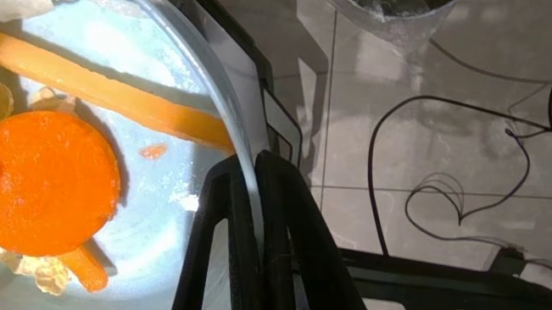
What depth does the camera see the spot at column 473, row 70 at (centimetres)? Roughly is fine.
Its depth is about 108 centimetres.
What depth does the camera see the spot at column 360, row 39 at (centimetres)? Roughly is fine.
Its depth is about 106 centimetres.
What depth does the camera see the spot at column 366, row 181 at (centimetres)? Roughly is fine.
Its depth is about 118 centimetres.
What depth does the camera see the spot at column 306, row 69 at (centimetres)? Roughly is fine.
Its depth is about 109 centimetres.
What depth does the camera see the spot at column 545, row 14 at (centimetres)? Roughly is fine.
Its depth is about 103 centimetres.
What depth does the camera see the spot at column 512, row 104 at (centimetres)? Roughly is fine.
Its depth is about 110 centimetres.
